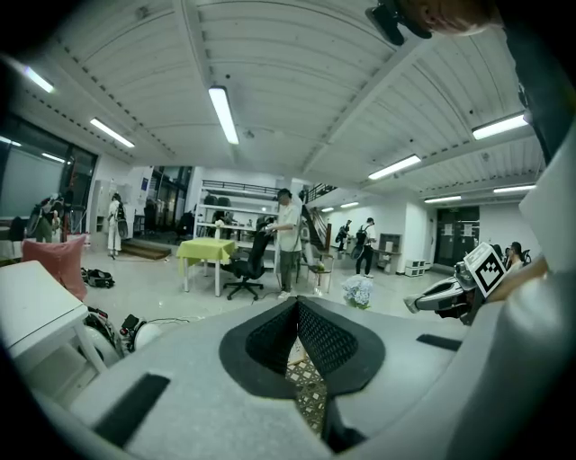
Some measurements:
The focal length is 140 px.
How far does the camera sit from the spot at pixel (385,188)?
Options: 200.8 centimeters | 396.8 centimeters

396.8 centimeters

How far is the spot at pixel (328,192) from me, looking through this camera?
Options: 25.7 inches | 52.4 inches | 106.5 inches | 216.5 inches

216.5 inches

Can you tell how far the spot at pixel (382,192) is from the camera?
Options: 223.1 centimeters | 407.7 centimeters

407.7 centimeters

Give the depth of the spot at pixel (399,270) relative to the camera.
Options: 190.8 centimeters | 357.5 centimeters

357.5 centimeters

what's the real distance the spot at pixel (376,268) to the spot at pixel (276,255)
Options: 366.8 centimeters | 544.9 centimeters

366.8 centimeters

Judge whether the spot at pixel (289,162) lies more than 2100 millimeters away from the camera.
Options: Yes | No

Yes

